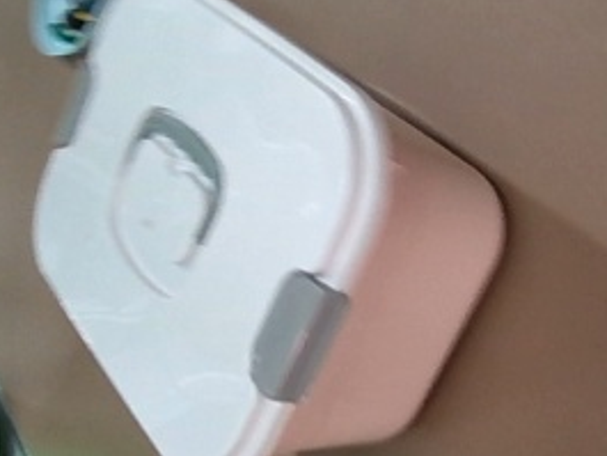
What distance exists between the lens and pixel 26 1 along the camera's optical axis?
4.033 feet

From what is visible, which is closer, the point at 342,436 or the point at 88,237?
the point at 342,436

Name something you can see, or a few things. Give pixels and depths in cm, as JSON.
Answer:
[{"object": "box", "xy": [221, 264], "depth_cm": 51.5}]

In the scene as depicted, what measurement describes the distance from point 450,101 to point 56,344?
0.568 meters

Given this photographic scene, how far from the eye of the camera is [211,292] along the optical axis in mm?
516

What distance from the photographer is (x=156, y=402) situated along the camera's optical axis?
0.541 m

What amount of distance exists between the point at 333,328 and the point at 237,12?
22.0 cm

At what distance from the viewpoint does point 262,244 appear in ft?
1.602

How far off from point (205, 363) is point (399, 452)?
0.157 m

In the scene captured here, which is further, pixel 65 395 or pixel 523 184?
pixel 65 395

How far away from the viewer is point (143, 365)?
55.9 centimetres

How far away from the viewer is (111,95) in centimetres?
64.9

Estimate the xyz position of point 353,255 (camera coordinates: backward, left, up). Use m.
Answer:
(-0.448, -0.026, -0.014)

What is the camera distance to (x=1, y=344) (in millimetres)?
1100

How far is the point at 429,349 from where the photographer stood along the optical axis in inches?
21.20

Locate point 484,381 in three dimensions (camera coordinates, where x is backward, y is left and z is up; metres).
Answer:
(-0.541, -0.113, -0.096)

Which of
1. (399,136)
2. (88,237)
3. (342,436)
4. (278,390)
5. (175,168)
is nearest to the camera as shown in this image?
(278,390)

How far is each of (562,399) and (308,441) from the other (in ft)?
0.487
